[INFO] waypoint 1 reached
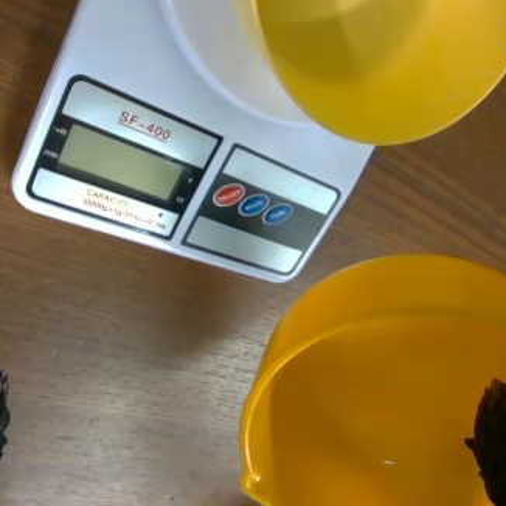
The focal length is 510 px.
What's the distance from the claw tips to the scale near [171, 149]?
5.7 in
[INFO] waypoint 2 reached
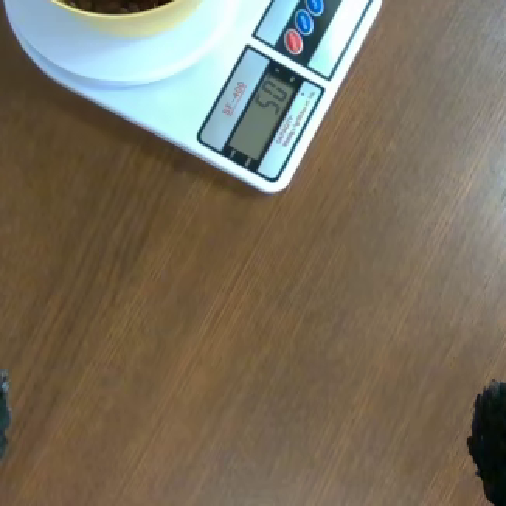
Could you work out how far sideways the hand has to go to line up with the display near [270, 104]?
0.5 in right
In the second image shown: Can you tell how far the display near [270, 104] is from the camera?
12.1 in
